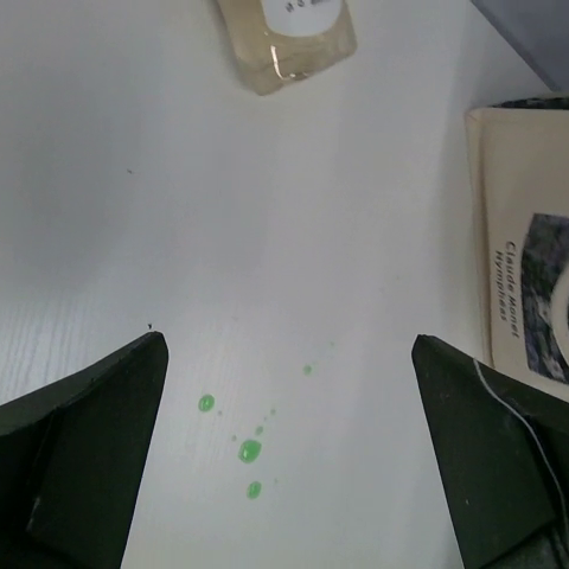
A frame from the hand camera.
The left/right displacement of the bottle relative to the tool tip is 8mm left.
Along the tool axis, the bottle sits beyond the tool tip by 217mm.
